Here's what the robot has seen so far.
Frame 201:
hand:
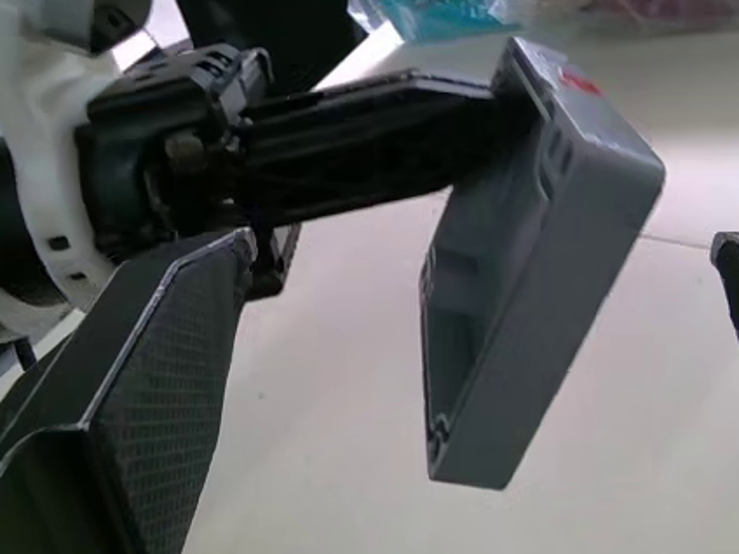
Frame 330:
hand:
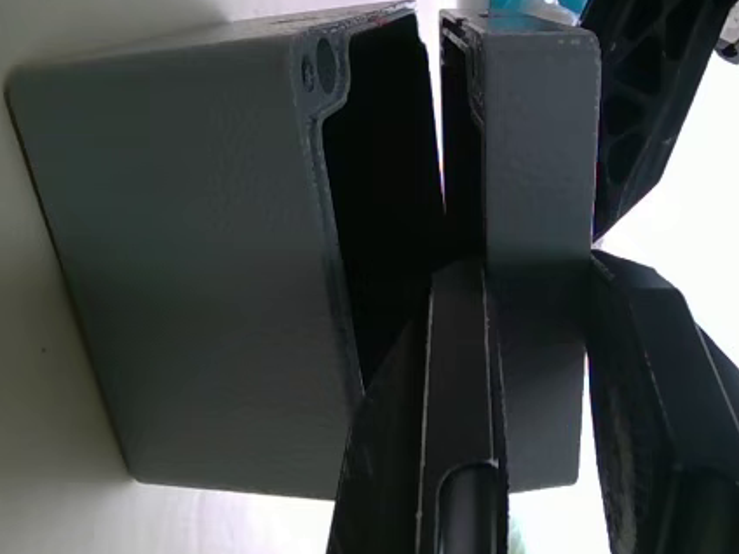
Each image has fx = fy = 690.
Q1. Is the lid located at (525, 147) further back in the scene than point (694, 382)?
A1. yep

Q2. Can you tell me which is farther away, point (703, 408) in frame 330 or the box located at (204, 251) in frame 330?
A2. the box located at (204, 251) in frame 330

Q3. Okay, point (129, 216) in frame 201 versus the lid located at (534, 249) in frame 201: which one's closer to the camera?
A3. the lid located at (534, 249) in frame 201

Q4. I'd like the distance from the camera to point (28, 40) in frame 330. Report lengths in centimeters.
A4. 9.6 cm

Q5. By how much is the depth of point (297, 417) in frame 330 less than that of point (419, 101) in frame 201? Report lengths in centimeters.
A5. 4.4 cm

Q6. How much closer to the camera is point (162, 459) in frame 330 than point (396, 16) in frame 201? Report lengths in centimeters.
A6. 49.9 cm

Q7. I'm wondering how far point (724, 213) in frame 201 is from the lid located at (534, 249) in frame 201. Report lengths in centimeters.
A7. 21.7 cm

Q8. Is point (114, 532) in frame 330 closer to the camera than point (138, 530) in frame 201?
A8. nope

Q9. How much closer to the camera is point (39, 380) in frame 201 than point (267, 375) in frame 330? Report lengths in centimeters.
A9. 3.5 cm

